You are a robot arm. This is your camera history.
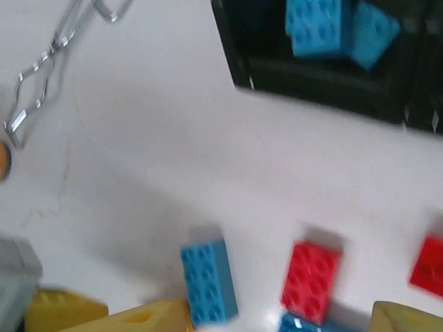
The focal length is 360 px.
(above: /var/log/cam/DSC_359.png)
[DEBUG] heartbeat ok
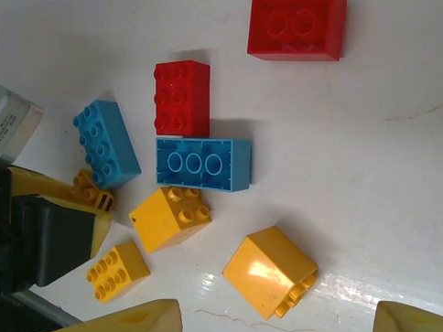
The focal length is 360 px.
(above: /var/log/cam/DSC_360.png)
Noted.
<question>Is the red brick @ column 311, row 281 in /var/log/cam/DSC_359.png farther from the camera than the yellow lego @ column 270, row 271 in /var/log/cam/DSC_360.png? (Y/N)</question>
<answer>Y</answer>
